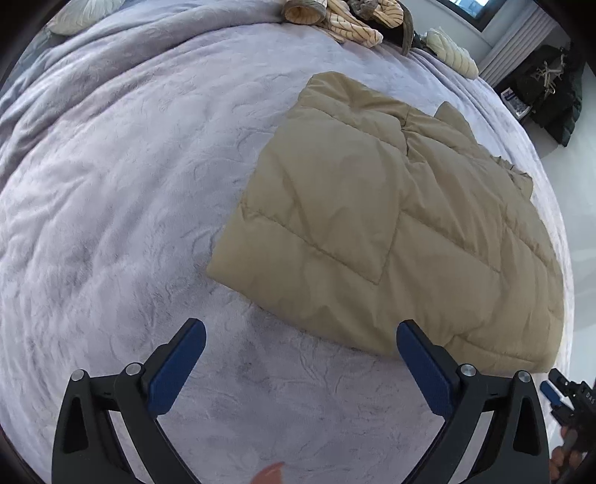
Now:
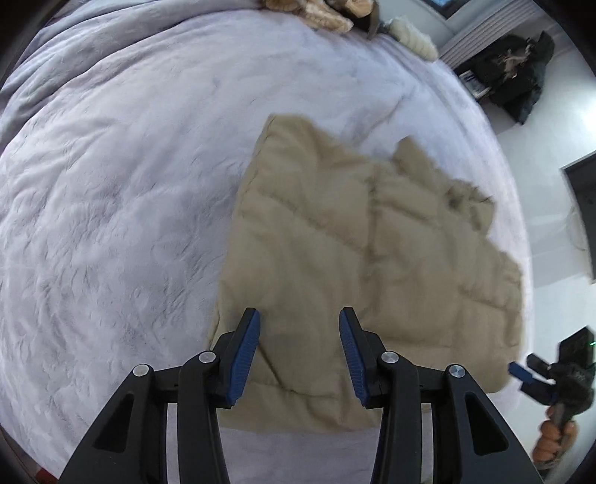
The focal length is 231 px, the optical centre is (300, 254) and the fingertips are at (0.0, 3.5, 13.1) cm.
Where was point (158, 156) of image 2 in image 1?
[125, 218]
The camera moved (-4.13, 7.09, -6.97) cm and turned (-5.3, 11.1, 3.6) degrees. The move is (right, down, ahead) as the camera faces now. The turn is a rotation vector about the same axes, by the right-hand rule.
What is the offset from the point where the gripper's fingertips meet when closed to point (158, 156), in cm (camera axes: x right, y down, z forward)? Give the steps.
In image 1: (125, 218)
Lens distortion: too large to triangulate
Estimated depth ≈ 20.1 cm
Right of the camera ≈ -15.5 cm
Down from the camera ≈ -10.7 cm
Offset = (right, down, depth) − fingertips = (-15.5, -10.7, 20.1) − (0.0, 3.5, 13.1) = (-15.5, -14.2, 7.0) cm
Between the fingers? no
